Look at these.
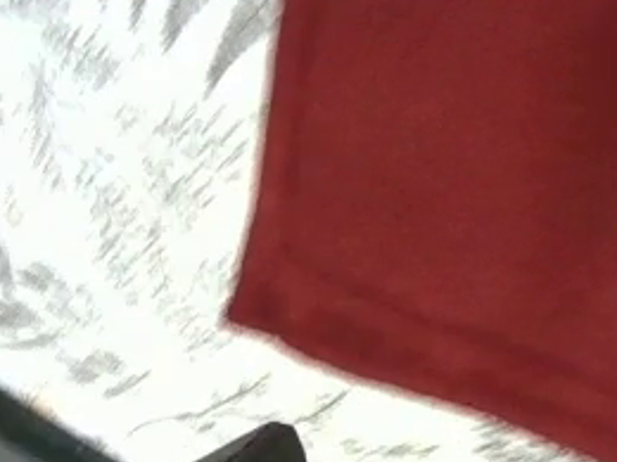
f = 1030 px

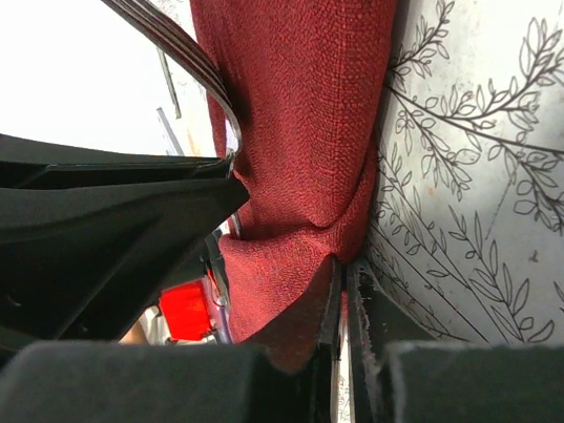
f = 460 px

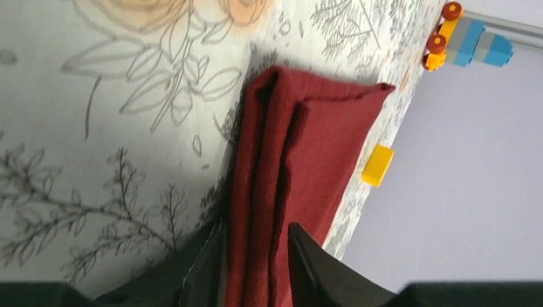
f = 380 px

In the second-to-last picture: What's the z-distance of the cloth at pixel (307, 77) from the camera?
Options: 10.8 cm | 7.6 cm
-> 10.8 cm
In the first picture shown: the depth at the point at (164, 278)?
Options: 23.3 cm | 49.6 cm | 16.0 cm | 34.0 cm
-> 34.0 cm
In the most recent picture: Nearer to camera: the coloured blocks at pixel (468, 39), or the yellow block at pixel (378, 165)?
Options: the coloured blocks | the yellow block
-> the yellow block
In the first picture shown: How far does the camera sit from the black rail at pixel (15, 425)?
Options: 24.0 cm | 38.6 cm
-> 38.6 cm
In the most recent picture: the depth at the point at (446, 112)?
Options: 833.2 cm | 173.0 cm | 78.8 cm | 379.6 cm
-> 78.8 cm
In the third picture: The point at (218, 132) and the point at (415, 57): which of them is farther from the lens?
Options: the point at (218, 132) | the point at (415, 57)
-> the point at (415, 57)
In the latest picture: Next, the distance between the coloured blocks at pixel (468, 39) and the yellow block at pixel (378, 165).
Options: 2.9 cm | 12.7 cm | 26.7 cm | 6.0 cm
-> 26.7 cm
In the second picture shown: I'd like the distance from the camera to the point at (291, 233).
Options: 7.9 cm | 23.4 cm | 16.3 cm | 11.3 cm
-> 16.3 cm
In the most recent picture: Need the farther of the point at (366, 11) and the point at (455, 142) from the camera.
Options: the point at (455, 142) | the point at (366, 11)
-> the point at (455, 142)
